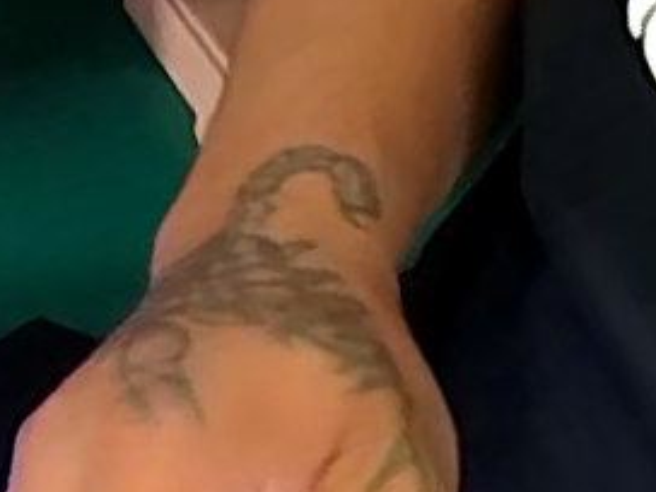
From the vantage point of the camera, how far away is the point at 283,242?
0.299 metres

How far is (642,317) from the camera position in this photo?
0.304m

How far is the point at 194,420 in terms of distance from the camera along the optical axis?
0.805 ft

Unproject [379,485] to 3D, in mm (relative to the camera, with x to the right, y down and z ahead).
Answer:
(9, 44, 259)

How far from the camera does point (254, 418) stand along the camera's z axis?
0.250 m

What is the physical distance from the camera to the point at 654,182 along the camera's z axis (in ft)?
0.997

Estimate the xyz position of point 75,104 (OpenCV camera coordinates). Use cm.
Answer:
(-27.0, -15.3, 147.6)

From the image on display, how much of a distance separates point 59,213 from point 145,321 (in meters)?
1.141

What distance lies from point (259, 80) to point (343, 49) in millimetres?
22

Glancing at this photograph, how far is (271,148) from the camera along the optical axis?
0.325m

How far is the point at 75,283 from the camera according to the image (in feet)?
4.452

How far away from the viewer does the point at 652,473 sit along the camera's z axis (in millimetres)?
300

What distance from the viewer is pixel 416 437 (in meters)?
0.269

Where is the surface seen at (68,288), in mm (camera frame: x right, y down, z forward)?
(-255, 41, 1354)
